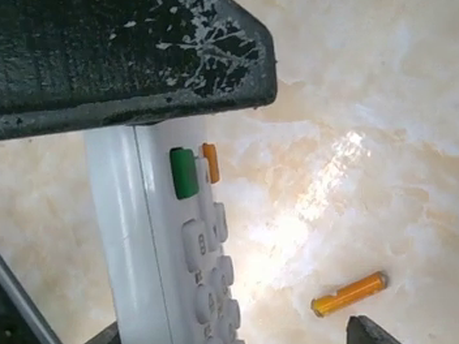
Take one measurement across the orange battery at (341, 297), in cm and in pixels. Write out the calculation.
Actual size ≈ 4.4 cm
Opposite edges: (313, 310), (386, 278)
Apparent size = √((386 - 313)² + (310 - 278)²) = 80 px
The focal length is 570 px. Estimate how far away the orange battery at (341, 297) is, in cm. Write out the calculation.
Depth = focal length · actual size / apparent size = 570 · 4.4 / 80 = 31.4 cm
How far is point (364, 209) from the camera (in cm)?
31.7
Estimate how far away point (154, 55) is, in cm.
9.5
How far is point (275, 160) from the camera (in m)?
0.347
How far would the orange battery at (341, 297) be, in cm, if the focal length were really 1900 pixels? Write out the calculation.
Depth = focal length · actual size / apparent size = 1900 · 4.4 / 80 = 104.5 cm
